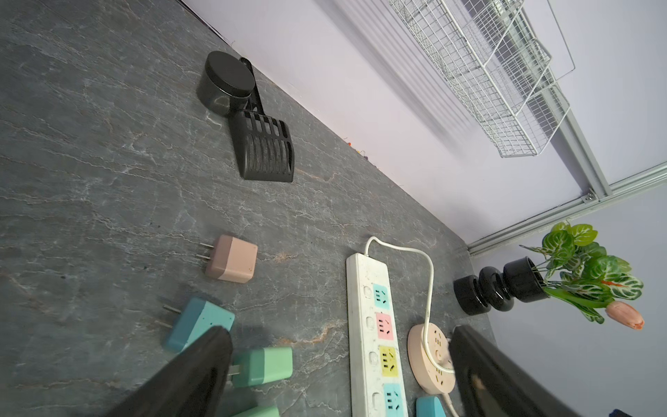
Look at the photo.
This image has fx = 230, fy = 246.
Operator: How far away does the spot at [599, 272] sit from the point where this was shot?
A) 447 millimeters
B) 238 millimeters
Robot: A
Operator: How far do you reckon the spot at [599, 272] is from the spot at [81, 262]?
A) 1289 millimeters
B) 766 millimeters
Robot: B
Operator: I need to know: is the spot at [536, 392] nearer the camera than the spot at [577, 328] is?
A) Yes
B) No
Robot: A
Operator: Relative to the camera, is the spot at [81, 262] farther off than the spot at [610, 115]?
A) No
B) Yes
Robot: A
Operator: how far is it the spot at [221, 181] to the spot at [610, 115]
A) 823 millimeters
B) 528 millimeters
Robot: A
Operator: How distant is the spot at [571, 109] from the spot at [536, 392]?
A) 1465 millimeters
B) 1019 millimeters
C) 709 millimeters
D) 493 millimeters
Robot: C
Operator: For this photo, is the spot at [221, 181] or the spot at [571, 109] closer to the camera?
A) the spot at [221, 181]
B) the spot at [571, 109]
Robot: A
